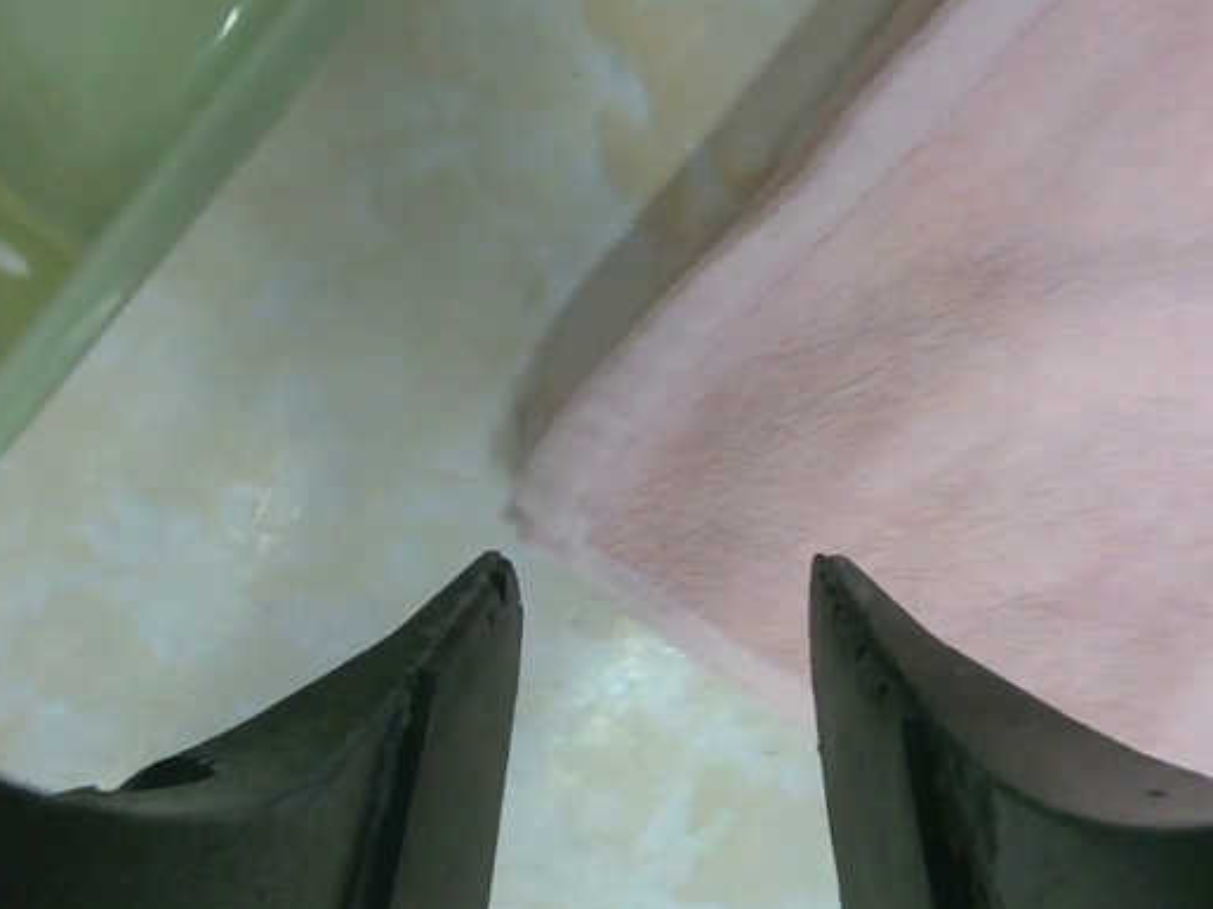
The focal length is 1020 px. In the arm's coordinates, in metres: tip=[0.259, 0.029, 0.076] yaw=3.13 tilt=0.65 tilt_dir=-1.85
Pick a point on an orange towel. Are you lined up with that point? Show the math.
Orange towel: at (1094, 366)
Where the gripper would land if lowered straight down: (606, 473)
Gap right in the picture: about 0.108 m
Gap up in the picture: about 0.019 m
Picture right, in the arm's axes = (cos(yaw), sin(yaw)) = (cos(3.13), sin(3.13)) = (-1.000, 0.012)
Picture up, in the arm's axes = (-sin(yaw), cos(yaw)) = (-0.012, -1.000)
Move = gap right * picture right + gap up * picture up = 0.108 * (-1.000, 0.012) + 0.019 * (-0.012, -1.000) = (-0.108, -0.018) m
New position = tip + move = (0.259, 0.029) + (-0.108, -0.018) = (0.151, 0.011) m
Length of the move = sqrt((-0.108)^2 + (-0.018)^2) = 0.109 m
Lined up (within 0.02 m)? 0.109 >= 0.02, so no
